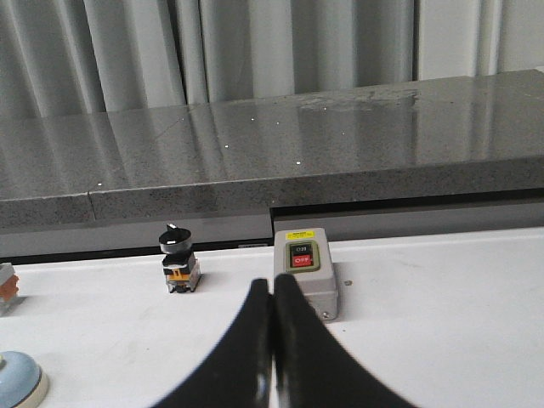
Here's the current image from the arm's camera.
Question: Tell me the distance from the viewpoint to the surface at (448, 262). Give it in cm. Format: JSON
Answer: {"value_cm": 46.5}

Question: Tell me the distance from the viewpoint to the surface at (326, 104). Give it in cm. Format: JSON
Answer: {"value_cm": 89.5}

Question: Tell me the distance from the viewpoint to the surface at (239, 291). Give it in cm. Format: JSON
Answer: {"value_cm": 45.8}

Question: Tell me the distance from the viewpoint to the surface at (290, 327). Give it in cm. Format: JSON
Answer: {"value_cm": 8.5}

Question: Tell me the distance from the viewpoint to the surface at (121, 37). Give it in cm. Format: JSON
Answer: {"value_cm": 107.1}

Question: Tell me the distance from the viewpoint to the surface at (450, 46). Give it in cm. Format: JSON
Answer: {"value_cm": 100.8}

